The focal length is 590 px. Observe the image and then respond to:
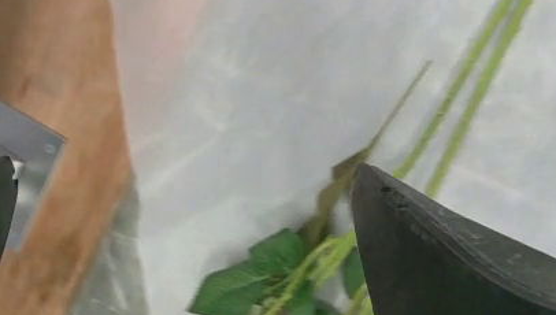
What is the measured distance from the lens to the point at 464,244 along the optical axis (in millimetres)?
98

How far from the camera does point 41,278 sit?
448 mm

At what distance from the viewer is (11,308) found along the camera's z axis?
0.454 meters

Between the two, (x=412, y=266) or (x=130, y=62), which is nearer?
(x=412, y=266)

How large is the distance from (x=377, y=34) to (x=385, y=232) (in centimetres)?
28.4

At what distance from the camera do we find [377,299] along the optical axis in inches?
5.27

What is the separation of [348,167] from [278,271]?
7.8cm

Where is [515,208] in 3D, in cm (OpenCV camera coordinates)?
(13.3, 2.8, 35.8)

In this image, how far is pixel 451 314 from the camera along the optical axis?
0.318ft

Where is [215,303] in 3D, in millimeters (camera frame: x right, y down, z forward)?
(-39, 88, 368)

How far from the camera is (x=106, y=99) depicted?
44.6 centimetres

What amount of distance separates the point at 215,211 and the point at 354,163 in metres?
0.102

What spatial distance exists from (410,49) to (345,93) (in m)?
0.049

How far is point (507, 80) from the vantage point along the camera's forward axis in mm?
365

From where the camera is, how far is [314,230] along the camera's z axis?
38.5 centimetres

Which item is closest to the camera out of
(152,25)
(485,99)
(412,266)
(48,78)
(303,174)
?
(412,266)

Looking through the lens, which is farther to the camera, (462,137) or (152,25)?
(152,25)

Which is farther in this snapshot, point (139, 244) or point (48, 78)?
point (48, 78)

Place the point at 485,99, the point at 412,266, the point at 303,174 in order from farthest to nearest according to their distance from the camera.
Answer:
the point at 303,174 → the point at 485,99 → the point at 412,266

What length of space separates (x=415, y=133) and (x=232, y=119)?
12.4 cm

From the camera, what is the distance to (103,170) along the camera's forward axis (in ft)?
1.445

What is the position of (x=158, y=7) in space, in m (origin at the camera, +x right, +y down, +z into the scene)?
(-0.090, -0.112, 0.427)

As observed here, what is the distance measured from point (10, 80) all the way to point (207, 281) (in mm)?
254
